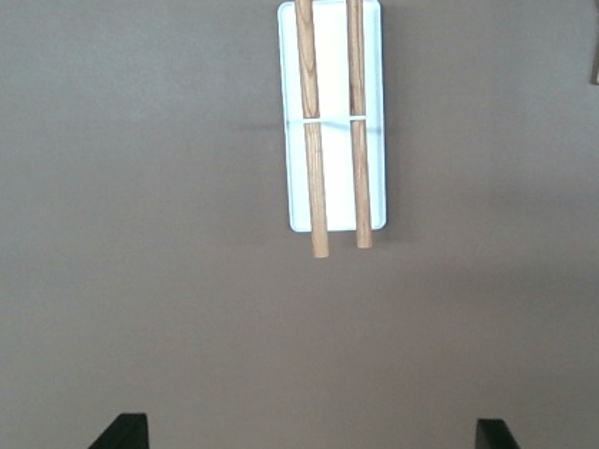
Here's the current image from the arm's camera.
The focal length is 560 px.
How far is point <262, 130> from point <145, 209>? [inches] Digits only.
6.3
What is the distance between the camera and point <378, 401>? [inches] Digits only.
25.8
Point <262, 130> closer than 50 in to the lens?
Yes.
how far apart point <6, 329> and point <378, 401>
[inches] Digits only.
17.7
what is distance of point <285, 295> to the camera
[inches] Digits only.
25.3
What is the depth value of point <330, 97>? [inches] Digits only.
22.9
